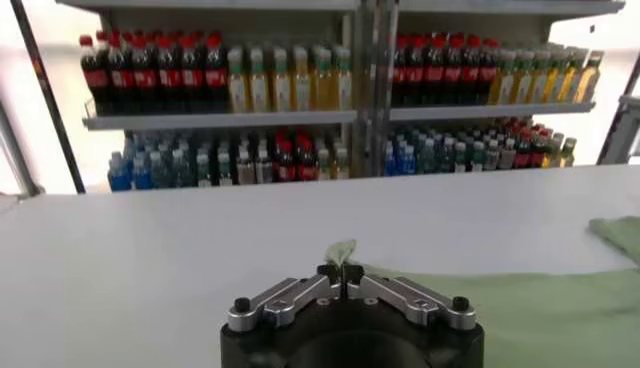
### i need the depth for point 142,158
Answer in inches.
about 44.9 inches

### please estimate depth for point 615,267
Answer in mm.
about 323 millimetres

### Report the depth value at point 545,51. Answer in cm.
about 122.0 centimetres

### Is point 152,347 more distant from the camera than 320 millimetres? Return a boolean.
false

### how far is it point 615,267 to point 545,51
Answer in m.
about 1.206 metres

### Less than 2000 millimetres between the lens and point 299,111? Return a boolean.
true

